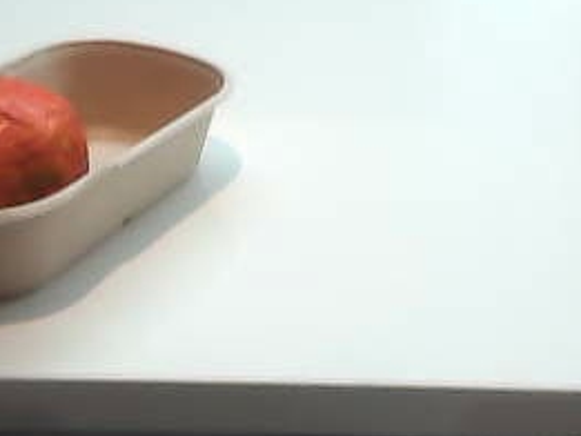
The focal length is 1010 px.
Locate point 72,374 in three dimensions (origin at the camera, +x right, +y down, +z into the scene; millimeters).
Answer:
(-78, 56, 372)

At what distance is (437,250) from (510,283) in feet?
0.12

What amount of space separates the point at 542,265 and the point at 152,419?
0.18m

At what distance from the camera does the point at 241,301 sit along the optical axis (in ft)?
1.36

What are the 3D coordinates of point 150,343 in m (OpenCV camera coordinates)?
(-0.053, 0.047, 0.389)

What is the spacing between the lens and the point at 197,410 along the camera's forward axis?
376 millimetres

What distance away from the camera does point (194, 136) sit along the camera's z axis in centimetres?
46.6

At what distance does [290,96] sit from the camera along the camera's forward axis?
58.8 centimetres

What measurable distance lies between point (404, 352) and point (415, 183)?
0.433 ft

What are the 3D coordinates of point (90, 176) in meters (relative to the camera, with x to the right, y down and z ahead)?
(-0.078, -0.016, 0.394)

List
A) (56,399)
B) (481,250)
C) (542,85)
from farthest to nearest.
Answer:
(542,85) > (481,250) > (56,399)

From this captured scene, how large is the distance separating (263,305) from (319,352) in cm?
3.6

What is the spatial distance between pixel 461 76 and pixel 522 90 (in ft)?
0.13

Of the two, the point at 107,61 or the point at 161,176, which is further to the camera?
the point at 107,61

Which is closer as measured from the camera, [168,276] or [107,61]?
[168,276]

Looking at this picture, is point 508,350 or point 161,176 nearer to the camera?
point 508,350

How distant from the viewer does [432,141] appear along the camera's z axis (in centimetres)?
54.5

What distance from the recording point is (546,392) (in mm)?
377

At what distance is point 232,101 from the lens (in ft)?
1.90

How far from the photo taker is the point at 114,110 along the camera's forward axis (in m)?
0.53

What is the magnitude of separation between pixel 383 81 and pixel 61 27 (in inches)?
8.83

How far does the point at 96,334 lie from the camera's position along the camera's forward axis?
0.39 metres

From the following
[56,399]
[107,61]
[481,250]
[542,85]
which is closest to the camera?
[56,399]
